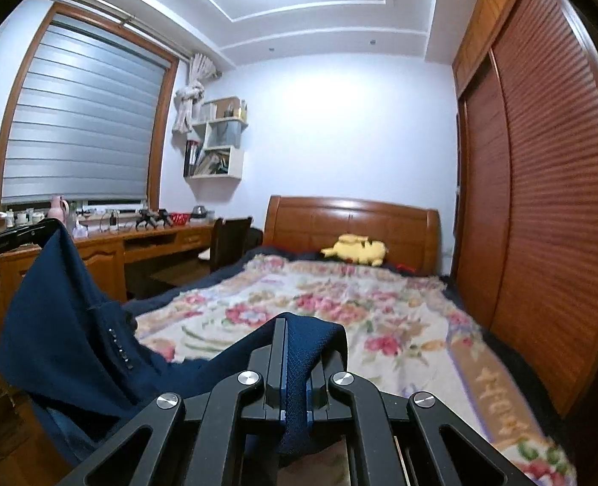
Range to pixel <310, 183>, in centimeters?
Roughly 227.9 cm from the viewpoint.

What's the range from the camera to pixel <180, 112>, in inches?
Approximately 80.7 in.

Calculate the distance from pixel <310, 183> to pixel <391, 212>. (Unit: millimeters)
Best guess: 731 mm.

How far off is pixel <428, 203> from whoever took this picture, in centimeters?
Roughly 199.7 cm from the viewpoint.

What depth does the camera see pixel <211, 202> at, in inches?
Estimated at 101.2 in.

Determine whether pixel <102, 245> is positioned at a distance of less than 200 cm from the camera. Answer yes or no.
yes

